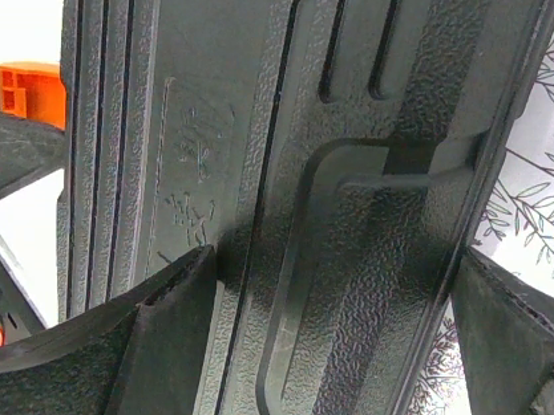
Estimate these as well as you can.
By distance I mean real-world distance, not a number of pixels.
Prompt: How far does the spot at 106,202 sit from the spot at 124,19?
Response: approx. 60 mm

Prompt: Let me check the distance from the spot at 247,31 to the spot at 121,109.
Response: approx. 57 mm

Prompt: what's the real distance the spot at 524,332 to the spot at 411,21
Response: approx. 59 mm

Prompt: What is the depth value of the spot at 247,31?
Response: approx. 122 mm

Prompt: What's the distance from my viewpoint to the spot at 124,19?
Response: approx. 150 mm

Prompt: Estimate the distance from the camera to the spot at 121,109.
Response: approx. 162 mm

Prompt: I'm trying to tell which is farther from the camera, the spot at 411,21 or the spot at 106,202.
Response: the spot at 106,202

